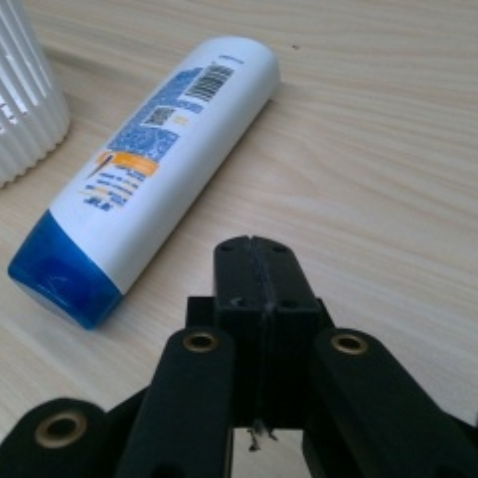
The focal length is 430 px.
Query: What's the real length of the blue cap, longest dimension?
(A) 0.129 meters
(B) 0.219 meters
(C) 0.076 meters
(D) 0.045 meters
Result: (D)
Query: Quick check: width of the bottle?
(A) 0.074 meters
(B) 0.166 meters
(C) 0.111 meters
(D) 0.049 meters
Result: (D)
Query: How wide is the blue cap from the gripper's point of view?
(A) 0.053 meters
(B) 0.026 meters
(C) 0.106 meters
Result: (B)
